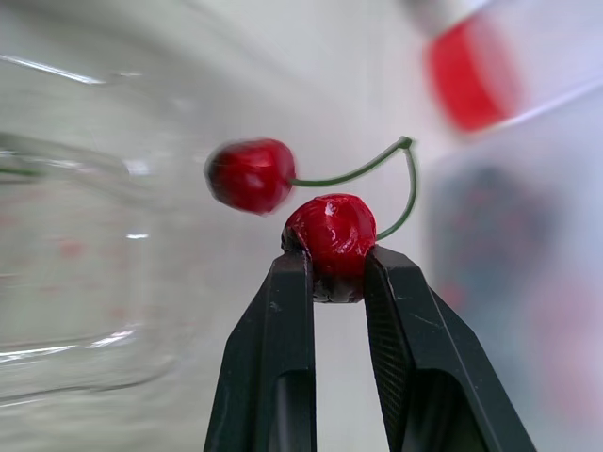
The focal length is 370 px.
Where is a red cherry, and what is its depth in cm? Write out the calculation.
Pixel: (334, 226)
Edge pixels: (328, 195), (328, 301)
Size in the image = 301 - 195 = 106 px
Physical size: about 2.9 cm
Distance from the camera = focal length * physical size / size in the image = 370 * 2.9 / 106 = 10.1 cm
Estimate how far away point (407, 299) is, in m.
0.069
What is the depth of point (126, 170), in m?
0.240
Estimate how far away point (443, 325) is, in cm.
6.5
